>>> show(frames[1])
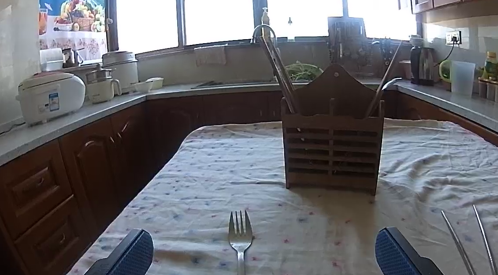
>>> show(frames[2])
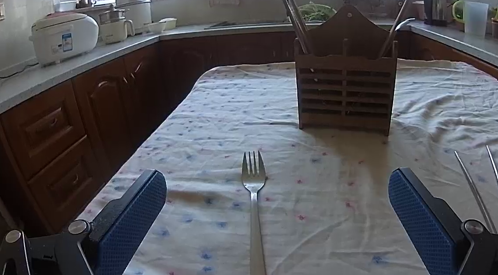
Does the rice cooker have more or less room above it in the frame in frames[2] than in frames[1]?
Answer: Less
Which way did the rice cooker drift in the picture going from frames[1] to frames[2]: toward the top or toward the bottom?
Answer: Toward the top
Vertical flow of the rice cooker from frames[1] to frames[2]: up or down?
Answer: Up
